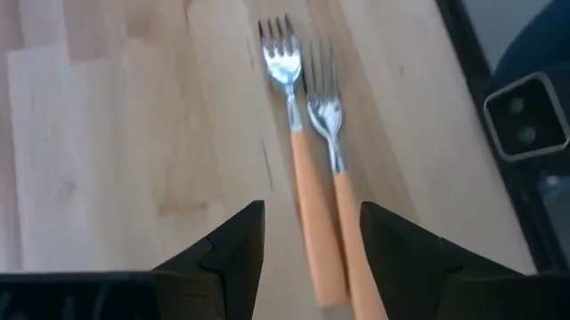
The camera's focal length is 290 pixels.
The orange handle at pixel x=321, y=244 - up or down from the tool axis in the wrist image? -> Shift down, then it points at the orange handle at pixel x=321, y=244.
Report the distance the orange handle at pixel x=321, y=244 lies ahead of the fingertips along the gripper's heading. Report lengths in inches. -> About 2.2 inches.
